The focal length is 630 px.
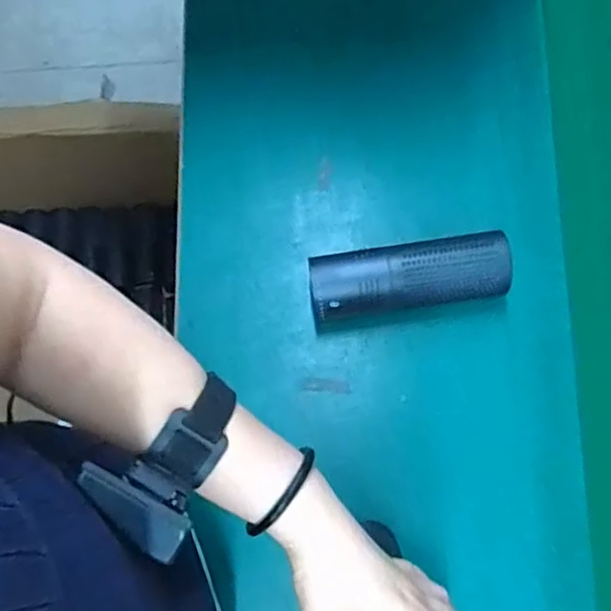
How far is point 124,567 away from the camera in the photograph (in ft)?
1.021

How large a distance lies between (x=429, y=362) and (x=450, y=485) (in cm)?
10.8

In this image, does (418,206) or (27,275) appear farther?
(418,206)

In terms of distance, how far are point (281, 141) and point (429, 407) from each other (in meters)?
0.288

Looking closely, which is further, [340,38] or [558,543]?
[340,38]

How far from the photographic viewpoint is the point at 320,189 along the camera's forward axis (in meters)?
0.613

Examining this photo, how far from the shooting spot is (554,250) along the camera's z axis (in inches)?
22.76

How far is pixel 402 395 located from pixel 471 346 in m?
0.075

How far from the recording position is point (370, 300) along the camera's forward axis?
0.538 m

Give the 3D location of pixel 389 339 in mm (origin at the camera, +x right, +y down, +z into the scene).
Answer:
(75, 31, 560)

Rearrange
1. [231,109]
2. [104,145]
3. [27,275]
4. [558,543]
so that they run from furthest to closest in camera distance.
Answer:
[104,145], [231,109], [558,543], [27,275]

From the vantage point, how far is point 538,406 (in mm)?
549

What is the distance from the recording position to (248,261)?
1.925ft

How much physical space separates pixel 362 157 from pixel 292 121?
76 mm

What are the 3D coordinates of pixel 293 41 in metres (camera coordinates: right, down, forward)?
(-0.012, -0.255, 0.656)

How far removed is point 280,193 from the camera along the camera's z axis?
609 mm

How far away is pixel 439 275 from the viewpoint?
1.737 ft

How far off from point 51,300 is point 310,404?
0.932 feet

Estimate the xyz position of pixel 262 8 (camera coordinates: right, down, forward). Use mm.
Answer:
(-43, -290, 666)

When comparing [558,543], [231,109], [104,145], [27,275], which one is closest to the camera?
[27,275]

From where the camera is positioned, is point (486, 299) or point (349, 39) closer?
point (486, 299)

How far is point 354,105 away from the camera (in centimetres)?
64.1

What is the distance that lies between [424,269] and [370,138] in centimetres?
17.1
